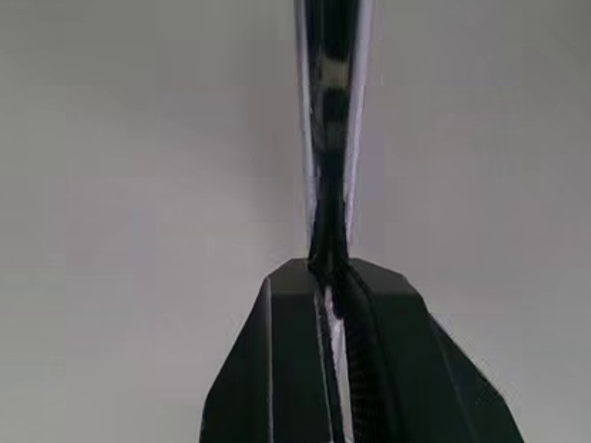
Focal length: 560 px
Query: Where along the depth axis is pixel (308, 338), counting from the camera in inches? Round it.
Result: 3 in.
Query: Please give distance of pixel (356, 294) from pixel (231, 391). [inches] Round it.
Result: 1 in.
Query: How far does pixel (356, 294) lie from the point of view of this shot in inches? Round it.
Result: 3 in.
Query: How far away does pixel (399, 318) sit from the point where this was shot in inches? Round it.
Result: 3 in.
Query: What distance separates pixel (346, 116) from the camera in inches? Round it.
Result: 3 in.
